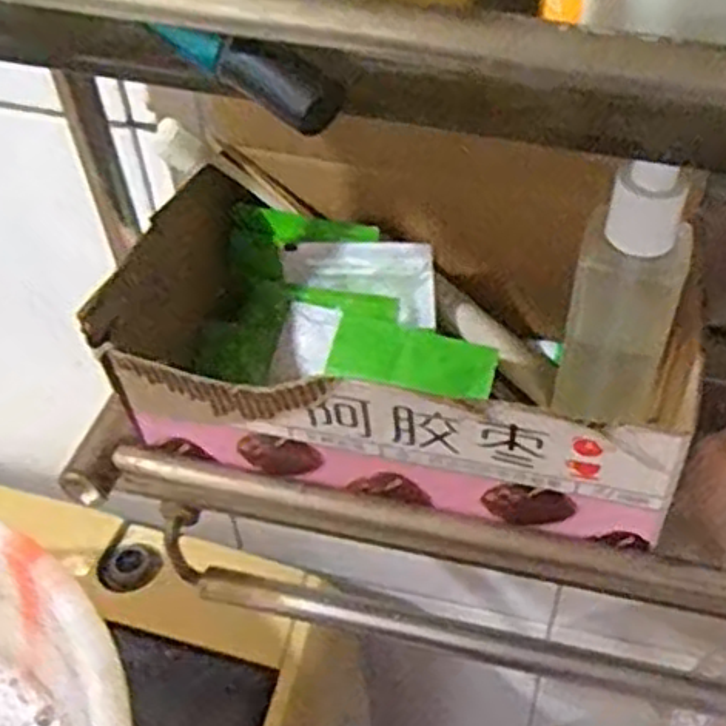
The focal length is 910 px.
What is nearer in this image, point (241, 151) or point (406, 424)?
point (406, 424)

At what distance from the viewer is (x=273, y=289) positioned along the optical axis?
44.5 centimetres

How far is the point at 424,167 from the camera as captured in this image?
1.329 feet

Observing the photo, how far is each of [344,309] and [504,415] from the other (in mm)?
129

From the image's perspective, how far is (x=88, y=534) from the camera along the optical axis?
2.223 ft

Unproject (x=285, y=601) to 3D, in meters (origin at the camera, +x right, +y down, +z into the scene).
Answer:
(-0.039, 0.127, 0.502)

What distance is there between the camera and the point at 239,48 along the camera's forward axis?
0.783 ft

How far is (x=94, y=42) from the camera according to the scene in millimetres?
264

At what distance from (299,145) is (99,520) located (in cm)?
37.0

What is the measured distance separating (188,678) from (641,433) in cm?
38.2

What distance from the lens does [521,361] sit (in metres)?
0.444

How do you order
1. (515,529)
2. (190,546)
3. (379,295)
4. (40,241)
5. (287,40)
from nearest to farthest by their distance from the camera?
(287,40) → (515,529) → (379,295) → (190,546) → (40,241)

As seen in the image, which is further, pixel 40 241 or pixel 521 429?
pixel 40 241

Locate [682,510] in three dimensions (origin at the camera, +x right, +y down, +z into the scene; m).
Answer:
(0.145, 0.067, 0.403)

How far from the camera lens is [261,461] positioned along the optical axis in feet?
1.304

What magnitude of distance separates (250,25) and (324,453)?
0.642 feet

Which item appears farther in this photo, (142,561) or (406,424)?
(142,561)

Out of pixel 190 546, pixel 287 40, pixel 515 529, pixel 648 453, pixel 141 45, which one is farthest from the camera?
pixel 190 546

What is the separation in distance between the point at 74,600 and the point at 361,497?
0.210 m

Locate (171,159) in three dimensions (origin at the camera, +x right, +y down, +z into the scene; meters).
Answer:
(-0.085, -0.092, 0.422)

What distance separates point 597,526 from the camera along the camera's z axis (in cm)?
36.4

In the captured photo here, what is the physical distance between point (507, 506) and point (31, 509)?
0.429 metres

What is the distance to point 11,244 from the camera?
0.711 m
